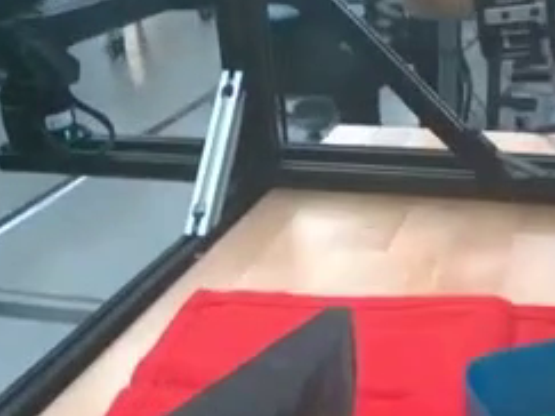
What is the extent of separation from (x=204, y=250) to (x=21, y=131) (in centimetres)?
28.6

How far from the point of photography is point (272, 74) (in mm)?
671

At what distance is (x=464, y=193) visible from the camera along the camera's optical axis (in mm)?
640

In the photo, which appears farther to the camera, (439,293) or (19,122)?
(19,122)

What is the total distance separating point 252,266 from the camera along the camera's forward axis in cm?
57.2

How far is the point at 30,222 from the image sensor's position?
2.866 m

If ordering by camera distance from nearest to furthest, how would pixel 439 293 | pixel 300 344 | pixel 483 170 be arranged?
pixel 300 344 → pixel 439 293 → pixel 483 170

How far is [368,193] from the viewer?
2.226ft

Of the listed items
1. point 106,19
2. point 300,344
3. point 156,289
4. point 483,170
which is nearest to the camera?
point 300,344

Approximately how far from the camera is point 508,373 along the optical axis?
12.44 inches

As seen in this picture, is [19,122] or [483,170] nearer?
[483,170]

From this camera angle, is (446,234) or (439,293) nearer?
(439,293)

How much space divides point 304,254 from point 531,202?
208 millimetres

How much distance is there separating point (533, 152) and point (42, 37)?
0.460 metres

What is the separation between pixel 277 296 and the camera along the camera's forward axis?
521 millimetres

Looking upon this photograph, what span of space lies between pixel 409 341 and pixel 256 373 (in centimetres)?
37.7

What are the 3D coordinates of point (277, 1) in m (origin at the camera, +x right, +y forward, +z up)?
(0.004, 0.651, 0.176)

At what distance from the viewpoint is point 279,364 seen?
87 millimetres

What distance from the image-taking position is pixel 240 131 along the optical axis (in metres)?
0.678

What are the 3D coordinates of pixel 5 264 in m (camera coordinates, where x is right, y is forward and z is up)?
(-0.841, 2.576, -0.182)

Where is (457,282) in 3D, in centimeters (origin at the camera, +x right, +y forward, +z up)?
(12.9, 51.2, -5.3)

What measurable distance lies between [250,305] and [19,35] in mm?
367

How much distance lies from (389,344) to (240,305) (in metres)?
0.115
